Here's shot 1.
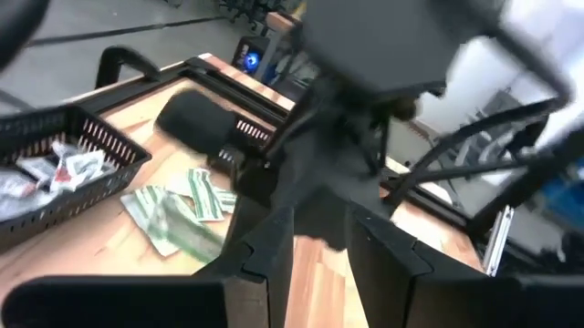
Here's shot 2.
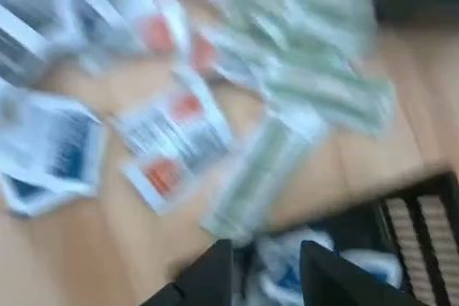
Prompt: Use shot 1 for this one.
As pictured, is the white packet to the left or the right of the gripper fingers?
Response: Left

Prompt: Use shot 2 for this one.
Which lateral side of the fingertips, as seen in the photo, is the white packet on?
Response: Left

